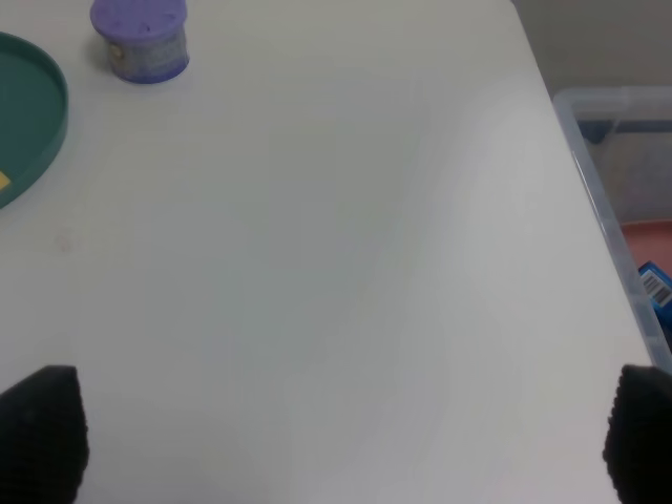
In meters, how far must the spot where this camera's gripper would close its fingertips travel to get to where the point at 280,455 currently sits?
0.254

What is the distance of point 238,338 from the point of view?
400 mm

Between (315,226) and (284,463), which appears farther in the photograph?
(315,226)

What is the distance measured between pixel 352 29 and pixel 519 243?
0.898ft

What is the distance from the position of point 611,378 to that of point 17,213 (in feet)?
1.358

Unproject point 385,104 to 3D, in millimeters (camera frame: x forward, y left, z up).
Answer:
(534, -44, 128)

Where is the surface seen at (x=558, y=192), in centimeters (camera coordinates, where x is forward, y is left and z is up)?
(47.9, -16.9, 4.8)

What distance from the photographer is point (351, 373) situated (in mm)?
388

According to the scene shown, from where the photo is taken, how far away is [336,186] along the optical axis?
0.479 metres

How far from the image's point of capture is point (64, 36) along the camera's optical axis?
578 millimetres

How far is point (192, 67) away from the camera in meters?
0.557

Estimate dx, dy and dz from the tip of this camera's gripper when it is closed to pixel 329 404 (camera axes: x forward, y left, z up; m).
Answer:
(0.257, 0.007, -0.058)

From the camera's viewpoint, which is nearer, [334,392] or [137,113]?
[334,392]

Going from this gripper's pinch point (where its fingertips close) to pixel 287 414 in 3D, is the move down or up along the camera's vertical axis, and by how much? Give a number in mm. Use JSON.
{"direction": "down", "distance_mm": 62}

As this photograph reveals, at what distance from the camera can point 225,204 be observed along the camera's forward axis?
0.466 m

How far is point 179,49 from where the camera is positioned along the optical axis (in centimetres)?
53.1

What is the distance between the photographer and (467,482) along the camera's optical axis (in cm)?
35.2

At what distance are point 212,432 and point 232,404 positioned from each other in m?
0.019

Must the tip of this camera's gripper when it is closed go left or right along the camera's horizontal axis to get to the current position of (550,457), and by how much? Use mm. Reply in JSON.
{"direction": "right", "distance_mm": 118}

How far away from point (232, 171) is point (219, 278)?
3.91 inches

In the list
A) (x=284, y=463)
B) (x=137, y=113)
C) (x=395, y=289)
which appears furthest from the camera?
(x=137, y=113)

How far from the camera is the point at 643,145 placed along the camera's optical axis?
612 mm

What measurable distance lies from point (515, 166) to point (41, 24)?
44.4 cm

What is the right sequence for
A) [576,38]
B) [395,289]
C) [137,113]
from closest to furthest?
1. [395,289]
2. [137,113]
3. [576,38]

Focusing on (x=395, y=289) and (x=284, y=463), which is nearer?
(x=284, y=463)

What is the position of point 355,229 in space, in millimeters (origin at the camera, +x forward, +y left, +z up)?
(455, -16, 19)

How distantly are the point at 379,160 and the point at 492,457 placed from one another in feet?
0.783
